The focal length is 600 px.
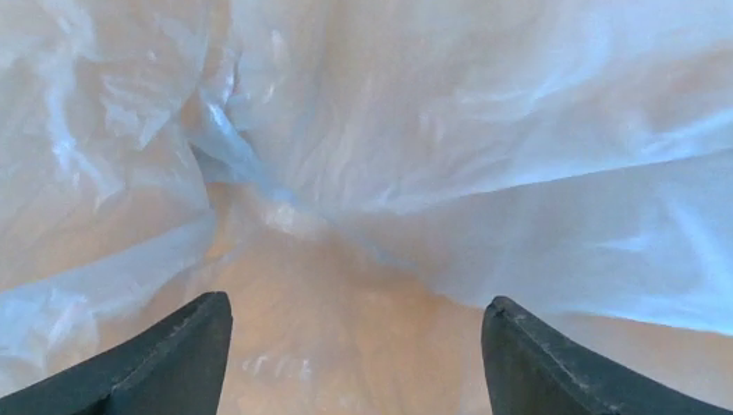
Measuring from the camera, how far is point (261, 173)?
289mm

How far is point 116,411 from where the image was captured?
0.268 feet

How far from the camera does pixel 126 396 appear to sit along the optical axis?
0.280ft

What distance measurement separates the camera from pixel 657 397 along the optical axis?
0.266 ft

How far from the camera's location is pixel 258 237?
293mm

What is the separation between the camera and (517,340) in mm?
115

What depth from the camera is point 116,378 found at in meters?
0.090
